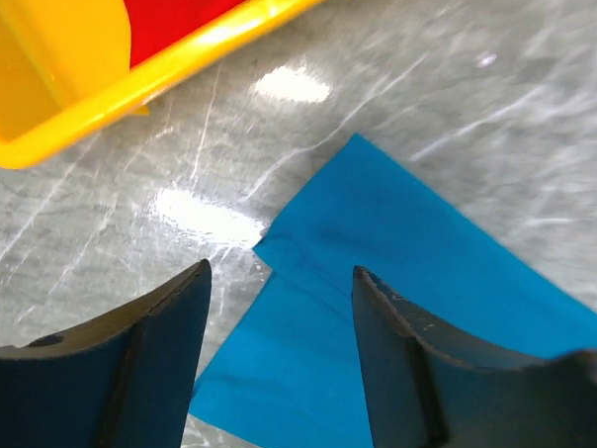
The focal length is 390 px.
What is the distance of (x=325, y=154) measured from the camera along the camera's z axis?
0.754 ft

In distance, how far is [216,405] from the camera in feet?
0.890

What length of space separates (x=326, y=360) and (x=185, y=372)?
0.162 metres

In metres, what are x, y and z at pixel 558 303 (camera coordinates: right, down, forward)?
(0.169, 0.051, 0.249)

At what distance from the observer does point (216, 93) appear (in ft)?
0.728

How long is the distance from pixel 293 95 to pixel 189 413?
233 mm

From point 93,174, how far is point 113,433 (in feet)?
0.653

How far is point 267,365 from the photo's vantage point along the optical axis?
0.864 feet

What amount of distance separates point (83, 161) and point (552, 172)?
283mm

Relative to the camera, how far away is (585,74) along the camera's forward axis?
21.6cm

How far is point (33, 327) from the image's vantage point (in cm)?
26.3

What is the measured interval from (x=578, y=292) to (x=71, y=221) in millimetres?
330

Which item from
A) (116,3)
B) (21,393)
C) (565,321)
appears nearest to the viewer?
(21,393)

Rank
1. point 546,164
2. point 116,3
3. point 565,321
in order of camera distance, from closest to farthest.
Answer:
1. point 116,3
2. point 546,164
3. point 565,321

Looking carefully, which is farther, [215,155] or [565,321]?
[565,321]

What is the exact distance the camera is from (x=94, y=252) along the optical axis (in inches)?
9.78

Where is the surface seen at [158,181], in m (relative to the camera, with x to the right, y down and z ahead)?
(-0.086, -0.026, 0.236)

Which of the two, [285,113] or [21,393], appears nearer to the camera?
[21,393]

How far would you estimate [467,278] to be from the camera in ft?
0.807

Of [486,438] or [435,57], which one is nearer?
[486,438]

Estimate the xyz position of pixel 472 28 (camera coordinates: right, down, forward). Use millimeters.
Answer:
(95, -107, 211)

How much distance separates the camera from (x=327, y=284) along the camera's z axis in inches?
9.72

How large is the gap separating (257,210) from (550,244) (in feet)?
0.605
